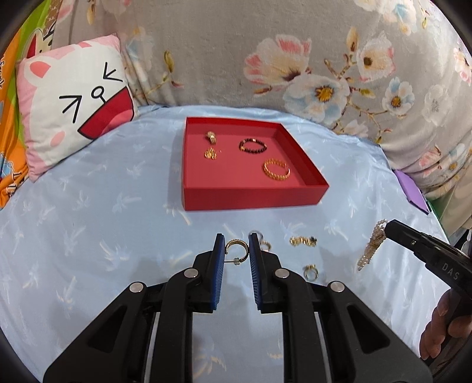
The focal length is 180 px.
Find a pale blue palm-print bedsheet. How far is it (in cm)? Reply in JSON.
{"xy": [103, 222], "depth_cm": 20.9}
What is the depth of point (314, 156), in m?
0.43
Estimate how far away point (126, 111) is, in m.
0.39
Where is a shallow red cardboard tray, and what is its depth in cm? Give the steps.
Pixel: (232, 181)
Edges: (182, 163), (313, 163)
Apparent size = 313 - 182 = 131 px
Real size ≈ 25.7 cm
Distance from the camera = focal length * real size / apparent size = 180 * 25.7 / 131 = 35.3 cm
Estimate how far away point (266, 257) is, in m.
0.10
